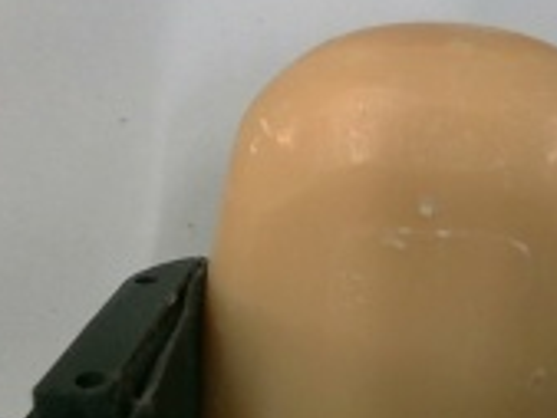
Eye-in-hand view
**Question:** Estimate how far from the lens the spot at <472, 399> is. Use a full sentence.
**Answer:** The estimated depth of the spot at <472, 399> from the camera is 7.2 centimetres.

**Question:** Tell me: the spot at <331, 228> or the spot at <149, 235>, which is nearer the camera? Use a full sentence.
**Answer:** Looking at the spot at <331, 228> and the spot at <149, 235>, the camera sits closer to the spot at <331, 228>.

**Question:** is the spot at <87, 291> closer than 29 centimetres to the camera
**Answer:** Yes

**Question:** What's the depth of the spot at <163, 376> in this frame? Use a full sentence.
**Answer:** Seen from the camera, the spot at <163, 376> lies at a depth of 7.4 centimetres.

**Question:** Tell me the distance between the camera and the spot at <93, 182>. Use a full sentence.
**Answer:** From where the picture was taken, the spot at <93, 182> is about 13.0 centimetres away.

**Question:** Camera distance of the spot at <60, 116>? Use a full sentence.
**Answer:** Seen from the camera, the spot at <60, 116> lies at a depth of 13.2 centimetres.

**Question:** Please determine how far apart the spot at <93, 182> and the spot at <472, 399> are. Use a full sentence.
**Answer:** The direct distance between the spot at <93, 182> and the spot at <472, 399> works out to 8.1 centimetres.

